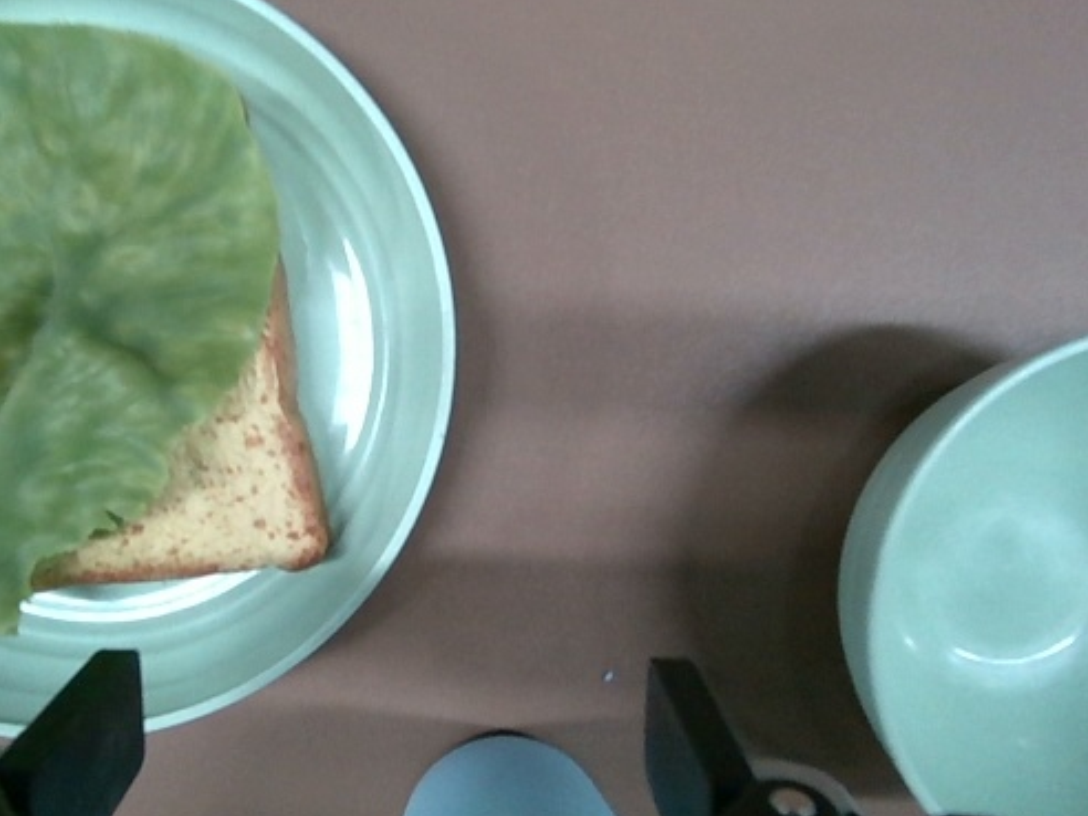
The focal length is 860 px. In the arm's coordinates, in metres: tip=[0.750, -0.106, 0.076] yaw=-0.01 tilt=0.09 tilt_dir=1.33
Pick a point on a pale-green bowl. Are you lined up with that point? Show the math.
Pale-green bowl: at (996, 569)
Spot straight below the gripper: (407, 601)
Gap right in the picture ~ 0.158 m
Gap up in the picture ~ 0.009 m
Picture right, in the arm's axes = (cos(yaw), sin(yaw)) = (cos(-0.01), sin(-0.01)) = (1.000, -0.010)
Picture up, in the arm's axes = (-sin(yaw), cos(yaw)) = (0.010, 1.000)
Move = gap right * picture right + gap up * picture up = 0.158 * (1.000, -0.010) + 0.009 * (0.010, 1.000) = (0.158, 0.007) m
Goal = tip + move = (0.750, -0.106) + (0.158, 0.007) = (0.908, -0.099) m
Distance to move = sqrt(0.158**2 + 0.007**2) = 0.158 m
Lined up (within 0.02 m)? 0.158 >= 0.02, so no
